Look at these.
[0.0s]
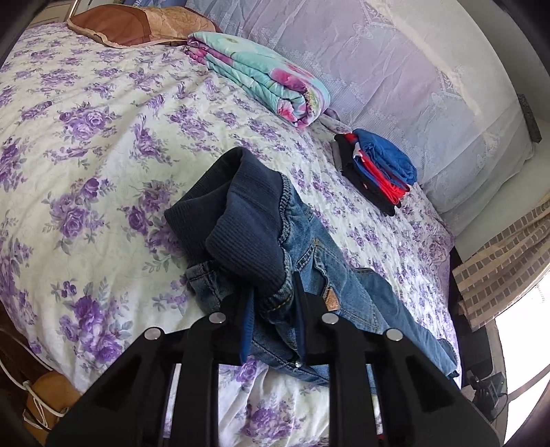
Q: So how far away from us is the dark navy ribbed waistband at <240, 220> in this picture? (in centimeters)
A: About 10.5 cm.
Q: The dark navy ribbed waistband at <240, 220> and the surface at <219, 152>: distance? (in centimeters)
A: About 16.5 cm.
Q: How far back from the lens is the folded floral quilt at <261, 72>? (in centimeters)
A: About 43.3 cm.
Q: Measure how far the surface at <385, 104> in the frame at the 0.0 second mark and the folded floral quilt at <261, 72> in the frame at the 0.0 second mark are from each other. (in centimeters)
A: About 58.3 cm.
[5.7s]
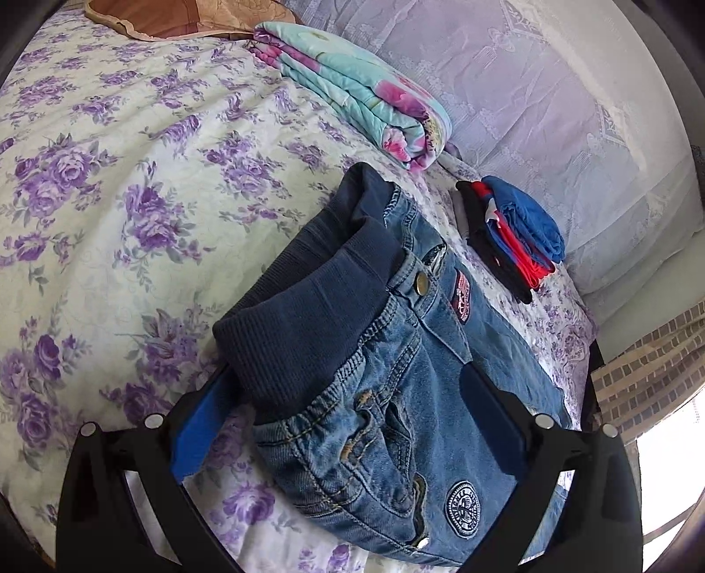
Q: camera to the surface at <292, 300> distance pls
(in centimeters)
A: About 10.8 cm.
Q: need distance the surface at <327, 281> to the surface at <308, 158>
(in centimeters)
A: About 17.1 cm.
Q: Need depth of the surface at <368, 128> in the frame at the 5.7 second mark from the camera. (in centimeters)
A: About 38.8 cm.
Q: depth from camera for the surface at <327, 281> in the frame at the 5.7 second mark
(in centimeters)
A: About 13.0 cm.
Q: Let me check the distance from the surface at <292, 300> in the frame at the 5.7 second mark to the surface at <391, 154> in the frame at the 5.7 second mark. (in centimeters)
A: About 38.4 cm.
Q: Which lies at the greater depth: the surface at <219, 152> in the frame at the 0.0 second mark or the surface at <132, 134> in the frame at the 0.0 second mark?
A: The surface at <219, 152> in the frame at the 0.0 second mark.
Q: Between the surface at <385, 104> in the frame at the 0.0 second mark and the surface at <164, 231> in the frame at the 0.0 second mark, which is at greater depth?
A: The surface at <385, 104> in the frame at the 0.0 second mark.
